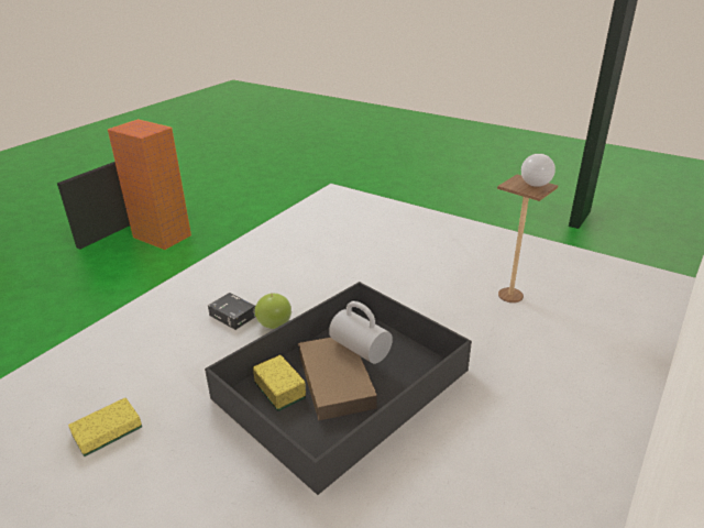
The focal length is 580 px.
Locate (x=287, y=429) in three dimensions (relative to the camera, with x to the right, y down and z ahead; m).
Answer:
(-0.113, 0.290, 1.012)

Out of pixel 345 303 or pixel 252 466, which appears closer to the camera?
pixel 252 466

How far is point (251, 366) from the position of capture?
1.123 m

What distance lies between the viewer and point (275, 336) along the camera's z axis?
3.742 ft

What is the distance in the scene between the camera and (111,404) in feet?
3.404

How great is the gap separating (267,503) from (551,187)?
81.7cm

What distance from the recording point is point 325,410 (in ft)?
3.343

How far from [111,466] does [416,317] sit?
0.618 metres

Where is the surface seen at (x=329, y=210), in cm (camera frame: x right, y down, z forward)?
(-6.9, -16.2, 175.8)

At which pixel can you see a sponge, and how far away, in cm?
(105, 426), 99.3 cm

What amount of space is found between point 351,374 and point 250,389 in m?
0.196

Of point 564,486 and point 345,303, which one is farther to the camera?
point 345,303

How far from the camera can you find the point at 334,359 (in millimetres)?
1118

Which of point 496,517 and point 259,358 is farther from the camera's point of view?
point 259,358

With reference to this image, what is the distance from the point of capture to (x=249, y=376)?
112.8 centimetres

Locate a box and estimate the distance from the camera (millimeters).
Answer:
(336, 378), 1071 millimeters

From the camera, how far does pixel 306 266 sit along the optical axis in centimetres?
148.1

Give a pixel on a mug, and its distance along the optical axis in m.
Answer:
(361, 333), 1.085 m

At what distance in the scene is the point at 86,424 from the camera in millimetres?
998

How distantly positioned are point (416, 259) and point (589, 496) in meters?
0.746
